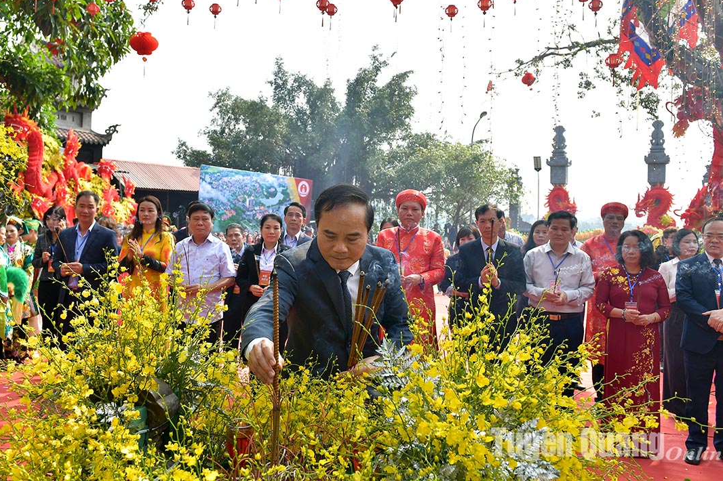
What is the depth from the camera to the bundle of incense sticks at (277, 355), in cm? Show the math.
Edge pixels: (277, 273), (275, 464)
Real size across the line of sight ≈ 38.7 cm
Size in pixels = √((277 - 275)² + (464 - 273)²) = 191 px
Focal length ≈ 670 px
Distance from the camera = focal length · real size / size in pixels = 670 · 38.7 / 191 = 135.8 cm
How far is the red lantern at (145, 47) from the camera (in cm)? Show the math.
Edge pixels: (133, 34), (152, 54)
Real size across the line of sight ≈ 21.1 cm
Size in pixels = √((152 - 133)² + (54 - 34)²) = 28 px
Distance from the camera = focal length · real size / size in pixels = 670 · 21.1 / 28 = 504.9 cm
